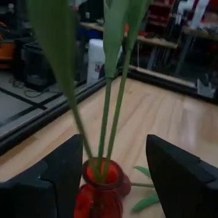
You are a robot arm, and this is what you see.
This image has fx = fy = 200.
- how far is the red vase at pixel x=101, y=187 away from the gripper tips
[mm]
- 81 millimetres
